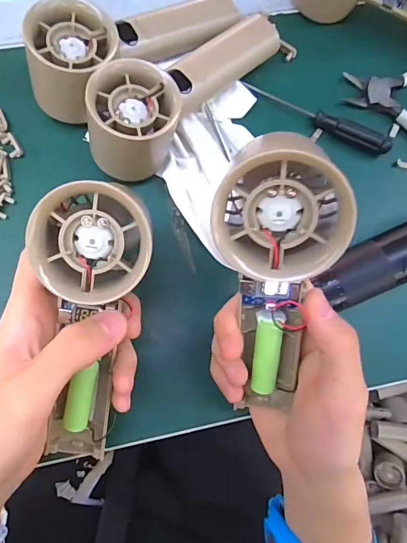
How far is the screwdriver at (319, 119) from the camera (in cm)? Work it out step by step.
Edges: (243, 84), (392, 146)
Actual span across the line of sight: about 12.3 cm
Span in pixels = sqrt((392 - 243)^2 + (146 - 84)^2) = 161 px
Focal length: about 410 px
Depth = focal length * actual span / span in pixels = 410 * 12.3 / 161 = 31.3 cm
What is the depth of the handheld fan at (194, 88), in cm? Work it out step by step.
Edges: (261, 14), (105, 174)
Actual span across the line of sight: about 15.5 cm
Span in pixels = sqrt((261 - 105)^2 + (174 - 14)^2) = 223 px
Depth = focal length * actual span / span in pixels = 410 * 15.5 / 223 = 28.5 cm
